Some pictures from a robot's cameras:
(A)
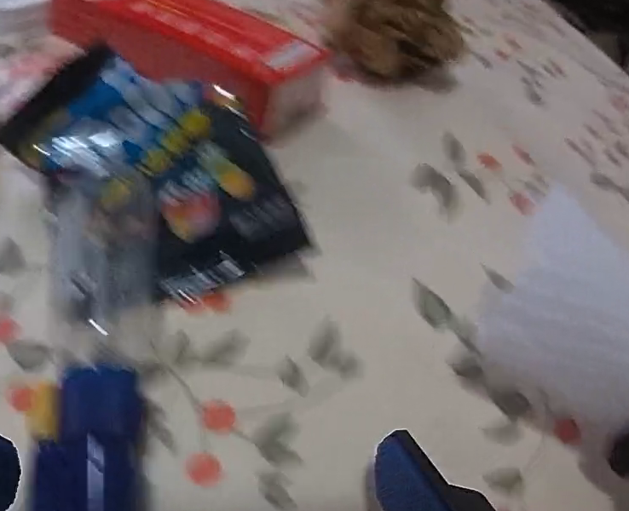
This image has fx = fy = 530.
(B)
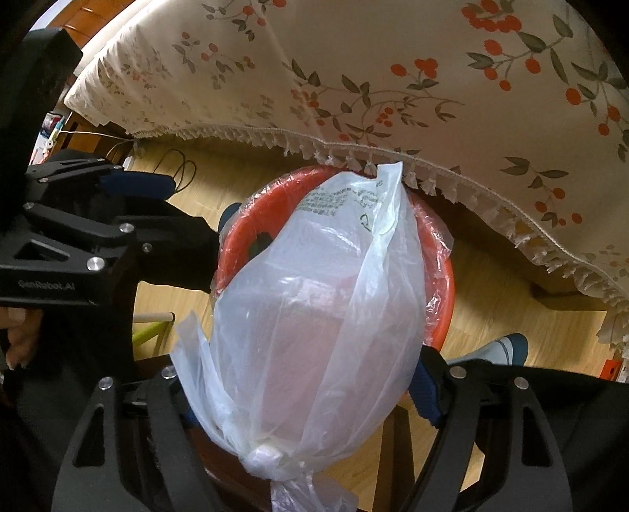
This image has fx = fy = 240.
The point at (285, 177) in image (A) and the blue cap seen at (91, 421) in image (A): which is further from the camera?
the point at (285, 177) in image (A)
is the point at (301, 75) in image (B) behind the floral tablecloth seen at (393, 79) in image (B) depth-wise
yep
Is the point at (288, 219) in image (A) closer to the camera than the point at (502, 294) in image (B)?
yep
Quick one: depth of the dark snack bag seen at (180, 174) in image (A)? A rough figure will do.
6 inches
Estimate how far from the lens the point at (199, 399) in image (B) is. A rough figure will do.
3 inches
